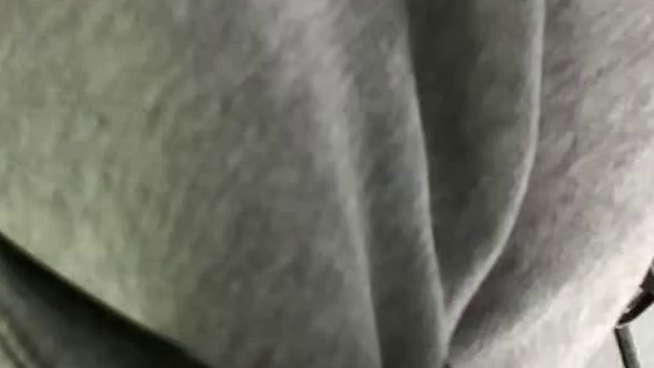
Prompt: What is the depth value of the point at (x=197, y=158)?
A: 85 mm
B: 59 mm
C: 122 mm
D: 41 mm
Response: C

Prompt: Compute the depth of the point at (x=193, y=300) in camera coordinates.
A: 74 mm
B: 125 mm
C: 209 mm
D: 350 mm
Response: B

Prompt: Tell me which of the point at (x=301, y=222) and the point at (x=588, y=146) is more distant from the lens.
A: the point at (x=588, y=146)
B: the point at (x=301, y=222)
Response: A

Prompt: Is the point at (x=530, y=29) less than 72 mm away from where the picture was taken?
A: Yes
B: No
Response: B

